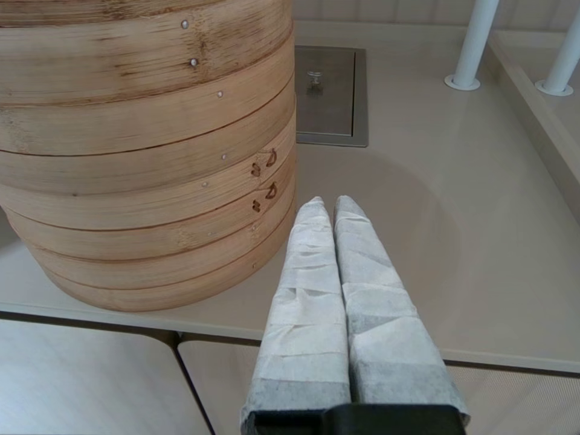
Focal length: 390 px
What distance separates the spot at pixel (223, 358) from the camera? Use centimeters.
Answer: roughly 35.6 centimeters
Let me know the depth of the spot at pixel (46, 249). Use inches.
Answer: roughly 11.5 inches
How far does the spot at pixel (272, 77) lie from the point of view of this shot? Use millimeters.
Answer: roughly 251 millimeters
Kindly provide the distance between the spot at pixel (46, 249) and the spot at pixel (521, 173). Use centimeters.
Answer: roughly 51.5 centimeters
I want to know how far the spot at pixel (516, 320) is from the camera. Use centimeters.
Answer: roughly 33.9 centimeters
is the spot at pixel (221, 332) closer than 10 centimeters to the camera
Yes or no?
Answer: no
